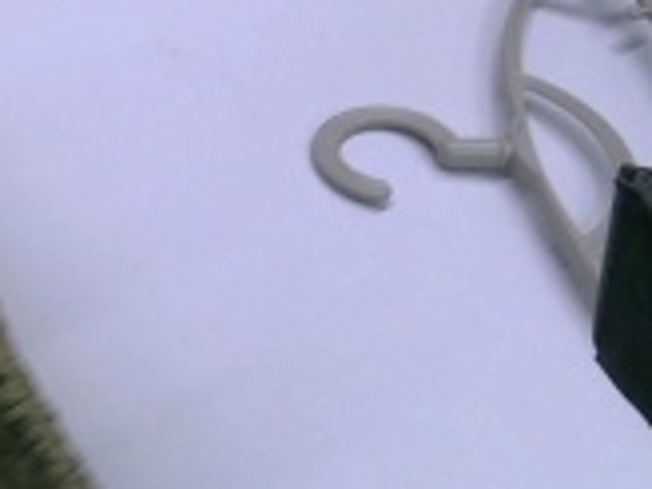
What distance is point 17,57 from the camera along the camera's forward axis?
0.392 meters

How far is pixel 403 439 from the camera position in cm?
28.5

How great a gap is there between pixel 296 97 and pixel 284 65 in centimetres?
2.7

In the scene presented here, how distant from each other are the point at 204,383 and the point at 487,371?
9.6 cm

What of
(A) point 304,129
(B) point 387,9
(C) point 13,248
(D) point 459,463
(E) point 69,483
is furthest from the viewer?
(B) point 387,9

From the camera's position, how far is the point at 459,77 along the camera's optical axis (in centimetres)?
43.6

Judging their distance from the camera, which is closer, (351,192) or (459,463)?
(459,463)

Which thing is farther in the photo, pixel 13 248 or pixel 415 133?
pixel 415 133

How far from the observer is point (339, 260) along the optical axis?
1.102ft

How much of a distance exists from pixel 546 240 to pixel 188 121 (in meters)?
0.156

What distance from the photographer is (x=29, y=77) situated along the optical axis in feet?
1.258

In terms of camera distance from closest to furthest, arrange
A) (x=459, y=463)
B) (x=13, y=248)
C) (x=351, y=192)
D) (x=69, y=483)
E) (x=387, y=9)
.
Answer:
(x=69, y=483) → (x=459, y=463) → (x=13, y=248) → (x=351, y=192) → (x=387, y=9)

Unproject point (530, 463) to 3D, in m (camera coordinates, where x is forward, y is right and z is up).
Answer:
(0.288, 0.061, -0.066)

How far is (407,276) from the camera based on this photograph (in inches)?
13.20

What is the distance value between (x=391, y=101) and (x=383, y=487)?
199mm

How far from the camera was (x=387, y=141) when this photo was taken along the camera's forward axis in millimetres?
392

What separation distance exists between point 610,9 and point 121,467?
38.6cm

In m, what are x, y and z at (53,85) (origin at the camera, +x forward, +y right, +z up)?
(0.381, -0.126, 0.074)

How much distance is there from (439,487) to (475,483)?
1.1 cm

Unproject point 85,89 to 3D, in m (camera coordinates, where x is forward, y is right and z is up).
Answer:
(0.384, -0.111, 0.072)

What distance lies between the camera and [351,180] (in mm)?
363

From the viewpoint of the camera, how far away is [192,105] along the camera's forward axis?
15.29 inches
